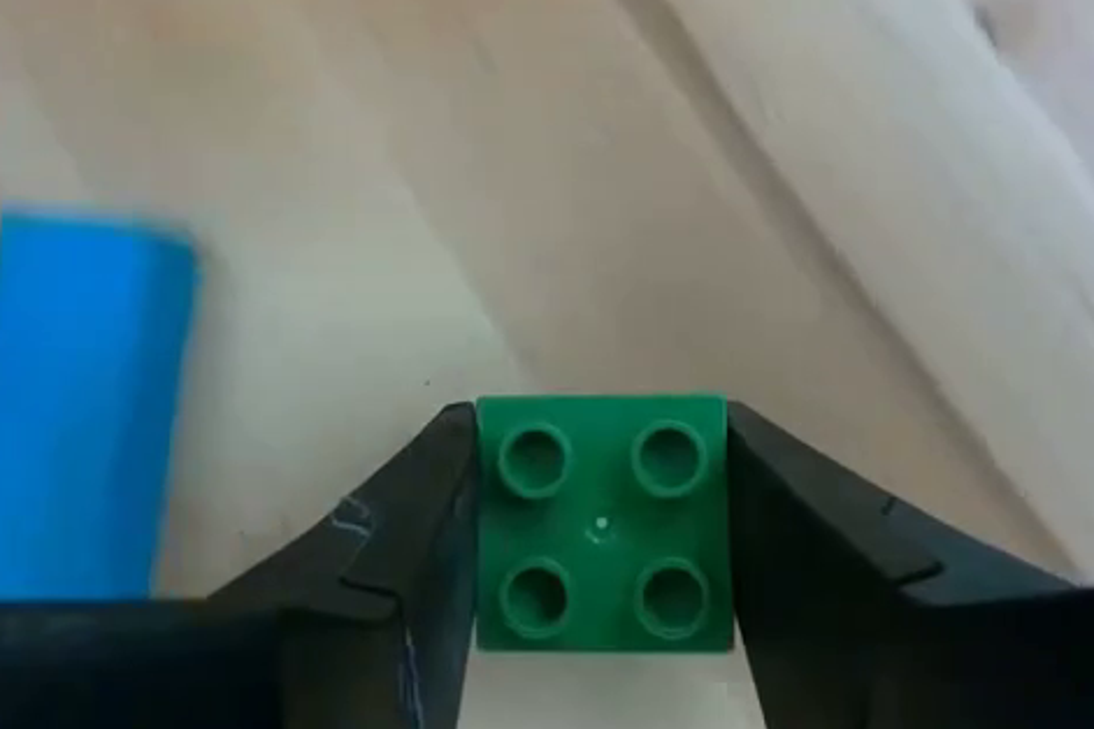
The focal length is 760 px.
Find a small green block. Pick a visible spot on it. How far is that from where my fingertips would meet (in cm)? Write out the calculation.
Where the fingertips would meet: pixel (611, 444), depth ≈ 10.9 cm
Small green block: pixel (605, 565), depth ≈ 9.1 cm
Forward = object depth − fingertip depth = 9.1 − 10.9 = -1.8 cm
Right of the fingertips ≈ -0.3 cm
Down from the fingertips ≈ 1.1 cm
Straight-line distance = √(forward² + right² + down²) = √((-1.8)² + (-0.3)² + 1.1²) = 2.1 cm
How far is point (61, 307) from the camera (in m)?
0.107
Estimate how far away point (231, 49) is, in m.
0.124
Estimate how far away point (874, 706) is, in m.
0.063
